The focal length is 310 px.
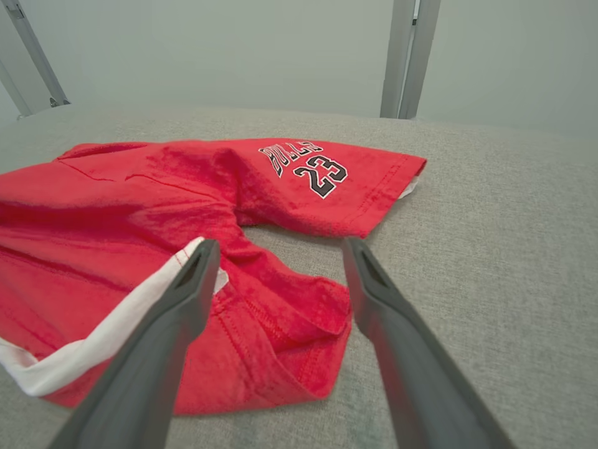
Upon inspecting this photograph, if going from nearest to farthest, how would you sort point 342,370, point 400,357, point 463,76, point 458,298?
point 400,357, point 342,370, point 458,298, point 463,76

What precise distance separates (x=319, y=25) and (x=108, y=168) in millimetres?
538

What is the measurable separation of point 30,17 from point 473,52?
3.616 feet

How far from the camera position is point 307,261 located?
206 millimetres

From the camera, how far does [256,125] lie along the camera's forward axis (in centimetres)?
37.4

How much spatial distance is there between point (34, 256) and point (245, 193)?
14.7cm

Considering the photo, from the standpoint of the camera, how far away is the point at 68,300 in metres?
0.175

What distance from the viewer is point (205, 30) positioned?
0.653 m

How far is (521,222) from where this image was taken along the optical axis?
22.9 cm

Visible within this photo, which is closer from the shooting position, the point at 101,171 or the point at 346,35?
the point at 101,171

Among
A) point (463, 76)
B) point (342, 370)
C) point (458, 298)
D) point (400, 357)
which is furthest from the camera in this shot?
point (463, 76)

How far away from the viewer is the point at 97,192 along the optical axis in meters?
0.189

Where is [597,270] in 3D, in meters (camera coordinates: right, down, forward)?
(0.182, 0.028, 0.198)

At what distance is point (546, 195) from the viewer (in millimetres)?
251

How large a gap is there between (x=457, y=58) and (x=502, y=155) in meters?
0.364

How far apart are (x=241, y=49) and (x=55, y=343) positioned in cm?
67.2

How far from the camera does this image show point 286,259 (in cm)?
20.8

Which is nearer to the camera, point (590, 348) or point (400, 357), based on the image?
point (400, 357)

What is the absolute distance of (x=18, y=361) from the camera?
151mm

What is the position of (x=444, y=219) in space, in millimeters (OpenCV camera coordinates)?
(104, -3, 231)

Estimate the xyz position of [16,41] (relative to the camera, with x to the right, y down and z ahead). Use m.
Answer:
(-0.815, -0.532, 0.785)

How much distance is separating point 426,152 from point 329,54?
416 millimetres

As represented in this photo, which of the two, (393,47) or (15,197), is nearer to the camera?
(15,197)
